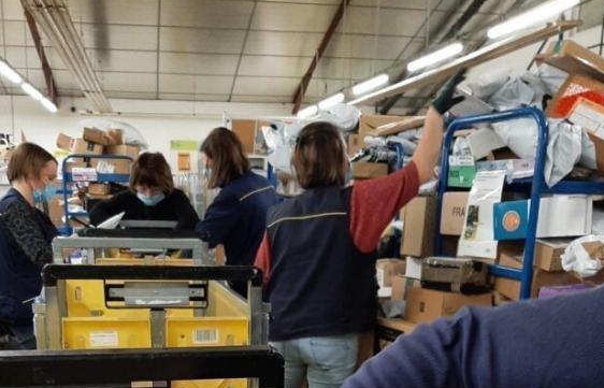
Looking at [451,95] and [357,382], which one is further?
[451,95]

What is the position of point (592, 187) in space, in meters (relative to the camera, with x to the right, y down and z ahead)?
(1.23, -0.03, 1.92)

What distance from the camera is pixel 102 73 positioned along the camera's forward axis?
32.2 ft

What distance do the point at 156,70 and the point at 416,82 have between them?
707cm

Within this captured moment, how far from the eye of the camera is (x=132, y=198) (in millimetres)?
2945

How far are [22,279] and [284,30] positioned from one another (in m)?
7.44

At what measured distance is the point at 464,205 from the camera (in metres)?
2.21

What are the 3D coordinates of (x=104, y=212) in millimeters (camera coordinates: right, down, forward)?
(-1350, 125, 2888)

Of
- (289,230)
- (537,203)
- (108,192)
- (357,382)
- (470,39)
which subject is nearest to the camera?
(357,382)

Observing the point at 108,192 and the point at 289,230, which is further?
the point at 108,192

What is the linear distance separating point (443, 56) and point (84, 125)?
16.7ft

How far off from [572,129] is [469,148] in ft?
1.46

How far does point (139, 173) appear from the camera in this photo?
113 inches

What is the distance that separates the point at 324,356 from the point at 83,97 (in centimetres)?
1152

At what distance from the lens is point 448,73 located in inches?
177

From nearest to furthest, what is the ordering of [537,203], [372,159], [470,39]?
[537,203] → [372,159] → [470,39]

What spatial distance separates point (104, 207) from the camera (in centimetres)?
290

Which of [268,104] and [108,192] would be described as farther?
[268,104]

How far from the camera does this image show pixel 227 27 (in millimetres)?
8199

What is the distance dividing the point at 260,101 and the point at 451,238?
9.65 meters

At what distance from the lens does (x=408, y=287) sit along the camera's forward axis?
2260mm

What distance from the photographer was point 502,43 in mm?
3411

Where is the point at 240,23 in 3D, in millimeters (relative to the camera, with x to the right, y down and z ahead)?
(-1183, -3261, 8106)
